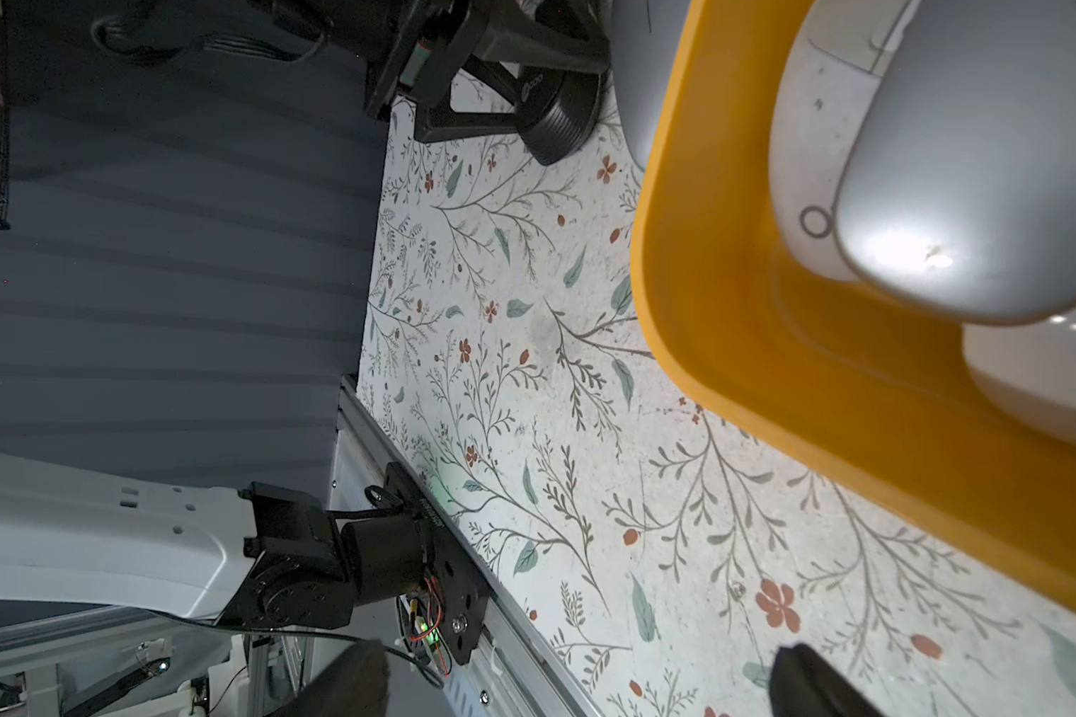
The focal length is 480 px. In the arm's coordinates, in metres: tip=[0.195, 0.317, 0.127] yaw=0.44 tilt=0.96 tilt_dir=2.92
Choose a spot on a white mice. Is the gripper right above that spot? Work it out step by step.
White mice: at (856, 20)
Spot straight below the gripper: (831, 561)
Error right in the picture ≈ 0.028 m
Error up in the picture ≈ 0.149 m
Picture right, in the arm's axes = (cos(yaw), sin(yaw)) = (cos(0.44), sin(0.44)) = (0.905, 0.426)
Picture up, in the arm's axes = (-sin(yaw), cos(yaw)) = (-0.426, 0.905)
Move = error right × picture right + error up × picture up = 0.028 × (0.905, 0.426) + 0.149 × (-0.426, 0.905) = (-0.038, 0.147) m
New position = tip + move = (0.195, 0.317) + (-0.038, 0.147) = (0.157, 0.464) m
Length of the move = √((-0.038)² + 0.147²) = 0.152 m
Lined up (within 0.02 m)? 0.152 ≥ 0.02, so no
